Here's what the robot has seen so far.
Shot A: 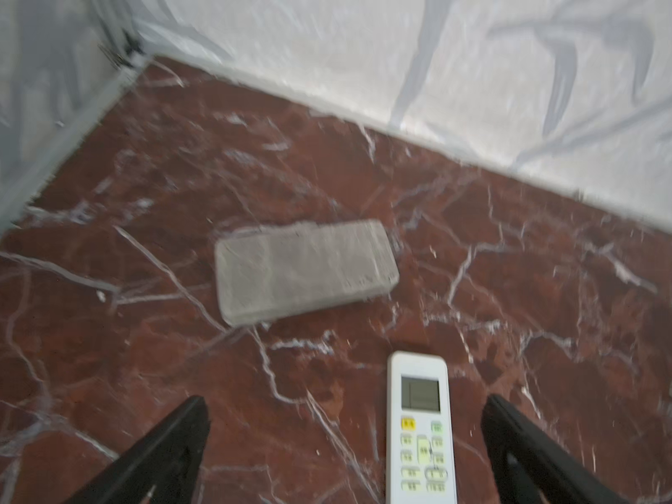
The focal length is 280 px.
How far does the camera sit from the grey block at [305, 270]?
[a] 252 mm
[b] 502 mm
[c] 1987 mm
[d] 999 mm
a
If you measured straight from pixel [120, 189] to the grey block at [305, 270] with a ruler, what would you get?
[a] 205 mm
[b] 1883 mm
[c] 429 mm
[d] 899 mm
a
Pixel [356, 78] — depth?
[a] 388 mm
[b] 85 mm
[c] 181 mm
a
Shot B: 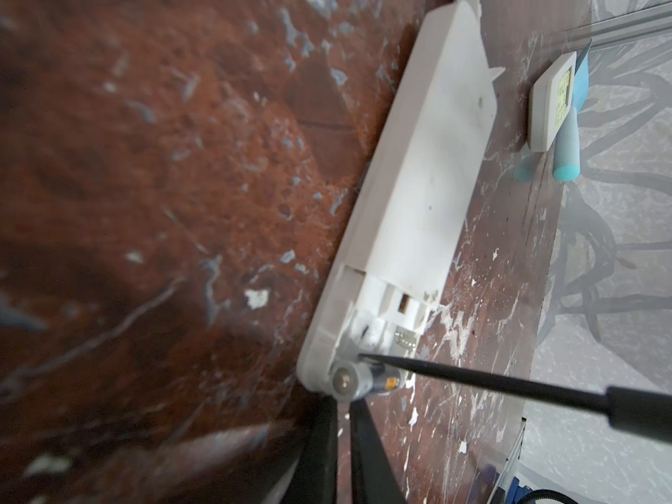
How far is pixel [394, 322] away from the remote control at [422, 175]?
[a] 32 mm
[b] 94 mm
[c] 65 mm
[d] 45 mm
d
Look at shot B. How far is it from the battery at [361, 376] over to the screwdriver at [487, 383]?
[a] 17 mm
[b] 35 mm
b
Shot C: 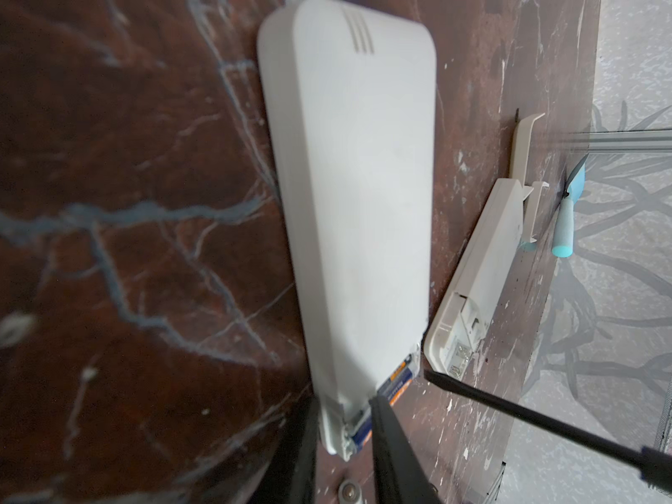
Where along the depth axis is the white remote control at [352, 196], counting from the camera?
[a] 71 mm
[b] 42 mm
a
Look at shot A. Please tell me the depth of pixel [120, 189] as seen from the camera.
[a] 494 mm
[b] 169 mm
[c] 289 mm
c
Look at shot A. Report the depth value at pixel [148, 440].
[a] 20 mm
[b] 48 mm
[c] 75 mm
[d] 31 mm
c
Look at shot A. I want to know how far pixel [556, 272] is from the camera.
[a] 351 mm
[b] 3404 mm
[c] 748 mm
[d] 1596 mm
a
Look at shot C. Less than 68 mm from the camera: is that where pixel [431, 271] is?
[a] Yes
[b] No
b
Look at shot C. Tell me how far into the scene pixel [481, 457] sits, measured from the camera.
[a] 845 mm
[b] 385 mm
b
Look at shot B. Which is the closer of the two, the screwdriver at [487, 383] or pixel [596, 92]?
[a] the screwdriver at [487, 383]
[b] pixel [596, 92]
a
